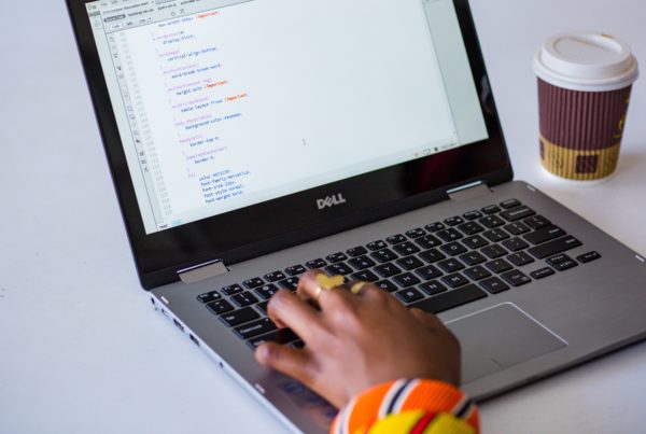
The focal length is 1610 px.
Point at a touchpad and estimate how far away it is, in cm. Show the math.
Pixel: (501, 340)
Edge pixels: (462, 345), (564, 340)
Span in the image = sqrt((564 - 462)**2 + (345 - 340)**2) = 102 px
Actual span ~ 6.8 cm
Depth = focal length * actual span / span in the image = 1610 * 6.8 / 102 = 107.3 cm
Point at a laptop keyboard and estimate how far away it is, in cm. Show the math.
Pixel: (417, 267)
Edge pixels: (210, 309), (575, 238)
Span in the image = sqrt((575 - 210)**2 + (309 - 238)**2) = 372 px
Actual span ~ 26.5 cm
Depth = focal length * actual span / span in the image = 1610 * 26.5 / 372 = 114.7 cm
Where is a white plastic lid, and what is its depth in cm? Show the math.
Pixel: (586, 61)
Edge pixels: (534, 58), (637, 67)
Span in the image = sqrt((637 - 534)**2 + (67 - 58)**2) = 103 px
Actual span ~ 8.0 cm
Depth = focal length * actual span / span in the image = 1610 * 8.0 / 103 = 125.0 cm
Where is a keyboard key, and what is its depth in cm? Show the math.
Pixel: (450, 299)
Edge pixels: (409, 306), (482, 291)
Span in the image = sqrt((482 - 409)**2 + (306 - 291)**2) = 75 px
Actual span ~ 5.1 cm
Depth = focal length * actual span / span in the image = 1610 * 5.1 / 75 = 109.5 cm
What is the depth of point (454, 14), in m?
1.221
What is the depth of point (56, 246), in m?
1.238
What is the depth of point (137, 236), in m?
1.134
